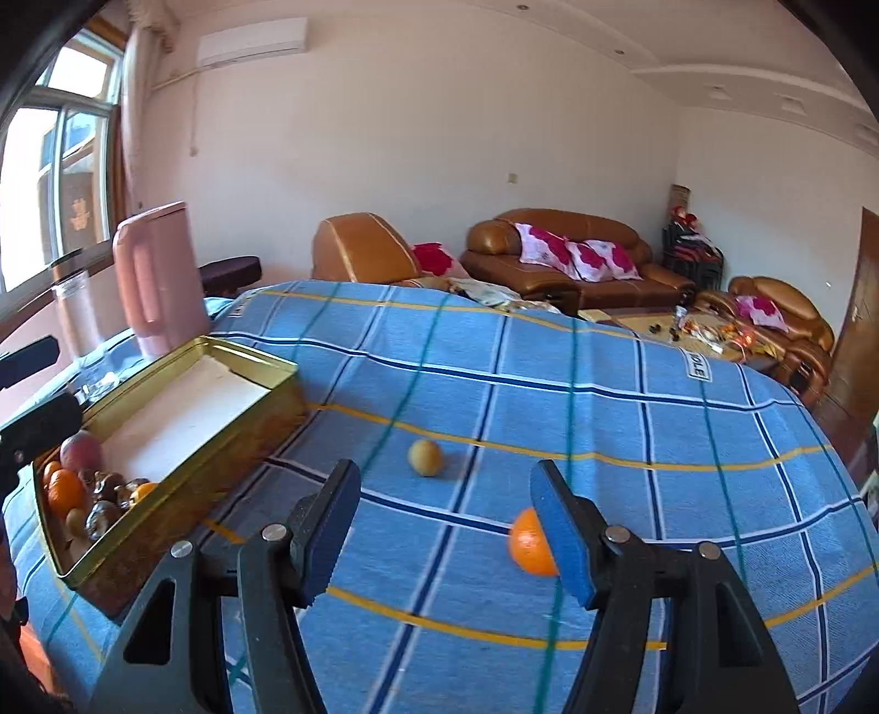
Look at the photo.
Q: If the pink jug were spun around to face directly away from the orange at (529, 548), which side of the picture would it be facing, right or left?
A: Left
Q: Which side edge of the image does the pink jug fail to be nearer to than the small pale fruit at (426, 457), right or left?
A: Right
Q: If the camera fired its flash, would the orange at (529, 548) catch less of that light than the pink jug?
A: No
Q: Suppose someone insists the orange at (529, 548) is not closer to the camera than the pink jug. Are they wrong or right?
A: Wrong
